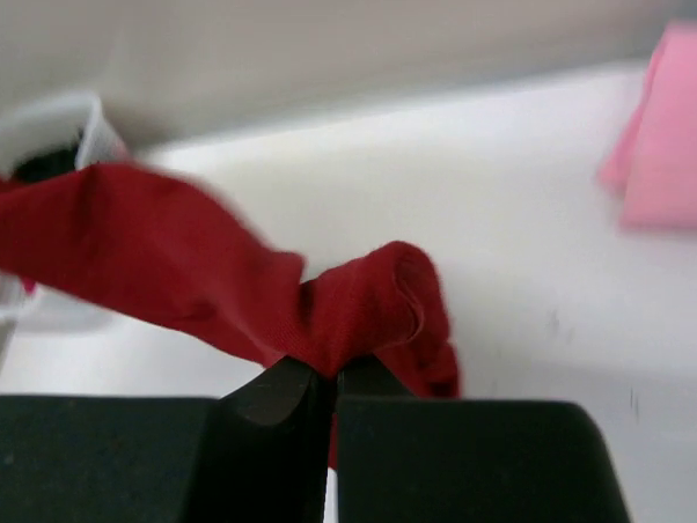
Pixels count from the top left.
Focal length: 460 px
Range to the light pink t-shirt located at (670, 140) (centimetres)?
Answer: 41.2 cm.
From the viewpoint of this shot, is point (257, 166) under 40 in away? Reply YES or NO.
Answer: YES.
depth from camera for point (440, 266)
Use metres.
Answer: 0.513 m.
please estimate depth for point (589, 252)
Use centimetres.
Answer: 45.7 cm.
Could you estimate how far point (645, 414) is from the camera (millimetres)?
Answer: 391 mm.
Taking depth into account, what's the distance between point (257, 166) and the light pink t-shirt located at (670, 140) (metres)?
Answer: 0.510 m.
